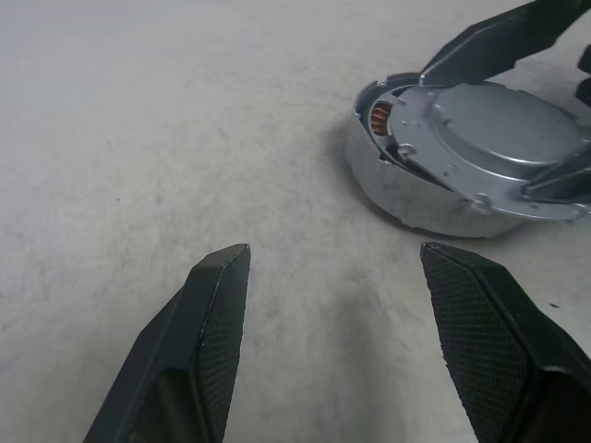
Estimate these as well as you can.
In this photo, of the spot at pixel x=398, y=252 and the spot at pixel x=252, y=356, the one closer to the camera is the spot at pixel x=252, y=356.
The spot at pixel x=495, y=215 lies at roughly 13.0 cm from the camera.
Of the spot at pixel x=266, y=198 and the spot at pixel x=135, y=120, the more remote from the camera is the spot at pixel x=135, y=120.
